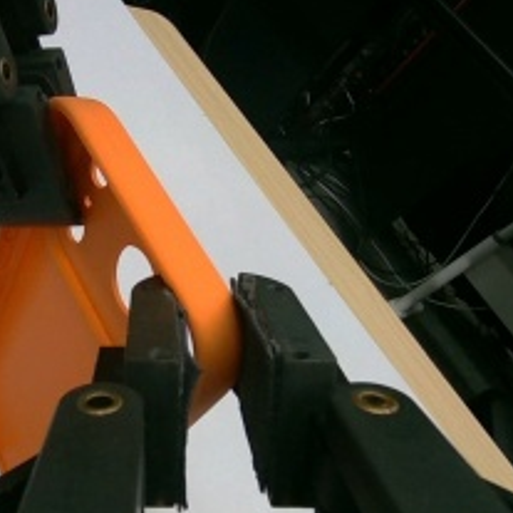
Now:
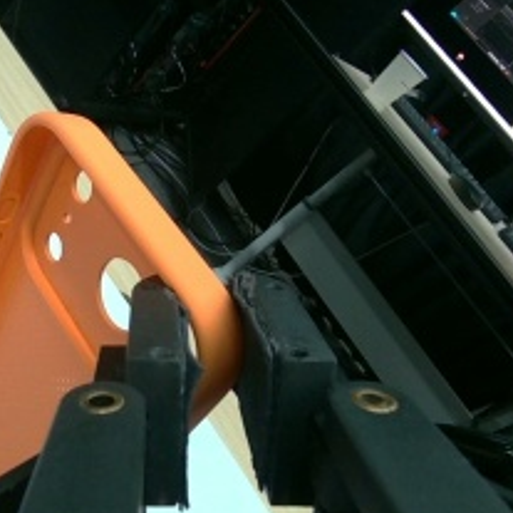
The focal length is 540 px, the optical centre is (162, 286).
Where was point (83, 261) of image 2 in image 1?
moved
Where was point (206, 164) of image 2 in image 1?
[380, 196]
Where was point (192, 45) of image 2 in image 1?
[360, 74]
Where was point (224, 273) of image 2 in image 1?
[401, 304]
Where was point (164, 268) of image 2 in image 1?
moved
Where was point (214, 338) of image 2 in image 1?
moved
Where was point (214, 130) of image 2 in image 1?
[387, 160]
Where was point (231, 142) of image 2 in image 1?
[408, 174]
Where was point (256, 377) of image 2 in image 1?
on the gripper
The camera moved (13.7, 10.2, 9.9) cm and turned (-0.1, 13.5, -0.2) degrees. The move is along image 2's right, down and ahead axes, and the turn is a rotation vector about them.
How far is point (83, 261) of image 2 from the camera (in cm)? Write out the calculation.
Same point in image 1: it moved, so can't triangulate
Depth: about 12.8 cm
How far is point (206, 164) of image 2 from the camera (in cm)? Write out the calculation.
Same point in image 1: (380, 196)
Lens distortion: small
With the camera's turn undone = (380, 196) rotated by (0.1, -13.5, 0.2) degrees = (243, 201)
Disparity in x = 243 - 206 = 37 px
Pixels from centre = 243 - 162 = 81 px
Depth = (focal length * move right - pixels from centre * move ahead) / disparity = (540 * 13.7 - 81 * 9.9) / 37 = (7398 - 801.9) / 37 = 6596.1 / 37 = 178.3 cm
